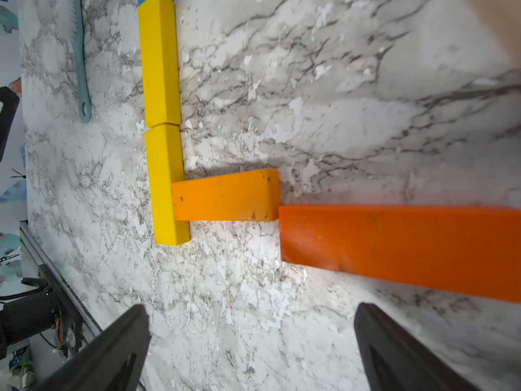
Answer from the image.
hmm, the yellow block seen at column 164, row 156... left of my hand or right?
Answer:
Should be left.
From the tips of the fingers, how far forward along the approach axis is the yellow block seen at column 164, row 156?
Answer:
Estimated 0.105m.
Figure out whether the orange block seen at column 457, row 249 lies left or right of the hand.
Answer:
The orange block seen at column 457, row 249? right.
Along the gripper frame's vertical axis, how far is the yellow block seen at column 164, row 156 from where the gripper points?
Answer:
You'd move 0.035m up.
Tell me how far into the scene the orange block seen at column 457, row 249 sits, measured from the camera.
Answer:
Somewhere near 0.079m.
